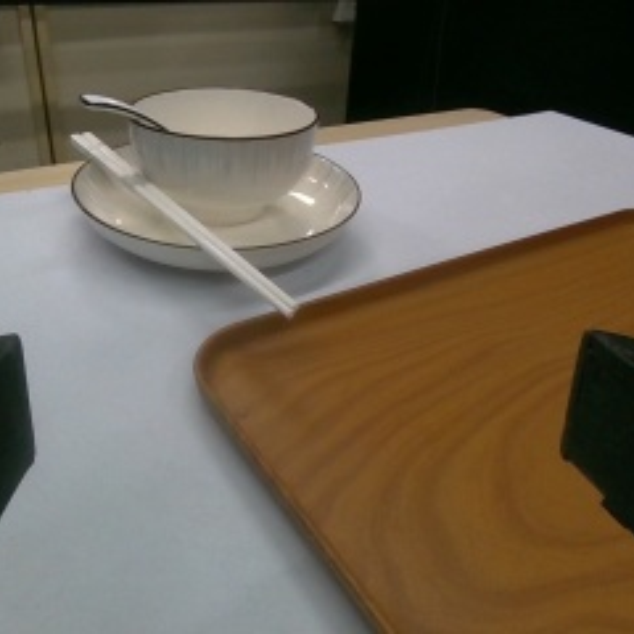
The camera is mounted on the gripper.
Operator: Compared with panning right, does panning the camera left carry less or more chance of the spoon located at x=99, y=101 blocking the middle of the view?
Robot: more
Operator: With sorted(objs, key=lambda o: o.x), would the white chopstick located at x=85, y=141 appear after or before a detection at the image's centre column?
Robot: before
